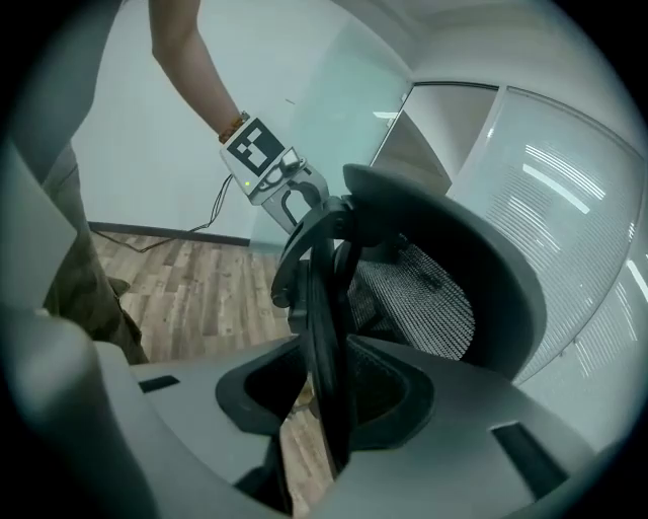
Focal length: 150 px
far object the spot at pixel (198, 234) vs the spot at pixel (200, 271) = spot at pixel (198, 234)
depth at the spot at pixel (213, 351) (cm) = 70
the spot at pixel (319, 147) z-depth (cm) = 117
